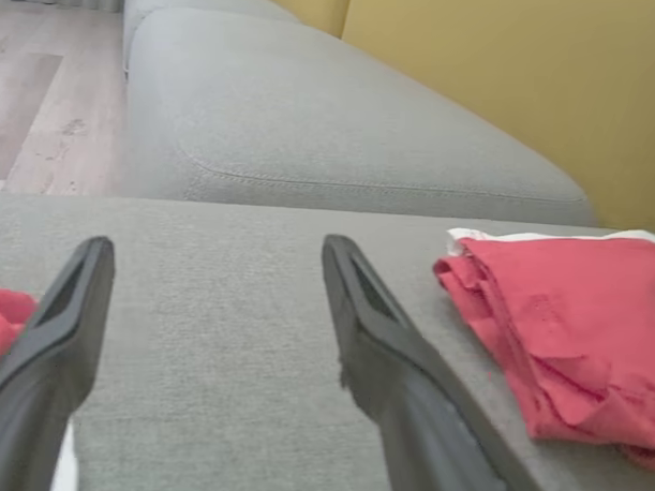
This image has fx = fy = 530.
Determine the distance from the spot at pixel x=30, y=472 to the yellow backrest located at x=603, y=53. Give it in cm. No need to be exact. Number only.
88
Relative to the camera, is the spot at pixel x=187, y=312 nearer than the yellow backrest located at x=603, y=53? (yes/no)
Yes.
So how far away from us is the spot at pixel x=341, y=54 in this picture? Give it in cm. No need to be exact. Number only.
110
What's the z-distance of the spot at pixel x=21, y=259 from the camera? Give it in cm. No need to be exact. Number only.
25
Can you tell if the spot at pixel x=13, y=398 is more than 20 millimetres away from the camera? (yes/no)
Yes.
